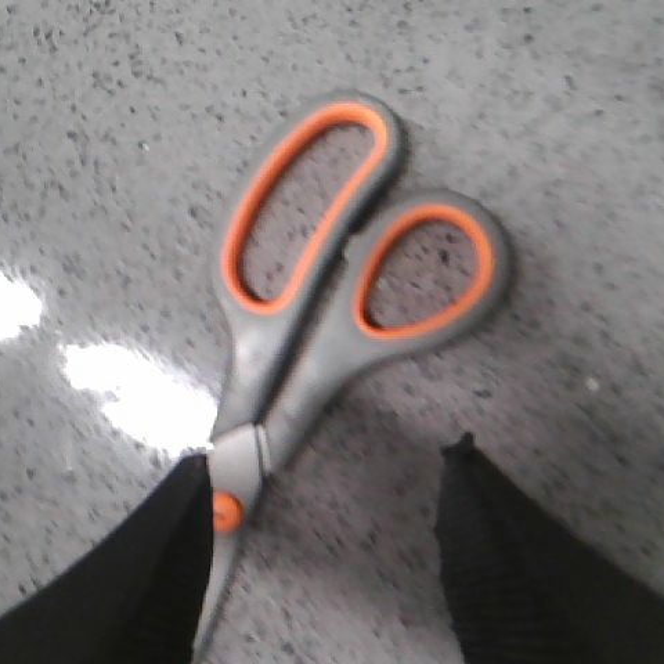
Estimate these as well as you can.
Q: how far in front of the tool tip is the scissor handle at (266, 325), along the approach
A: 3.0 in
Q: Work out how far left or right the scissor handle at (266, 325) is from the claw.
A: Left 0.7 in
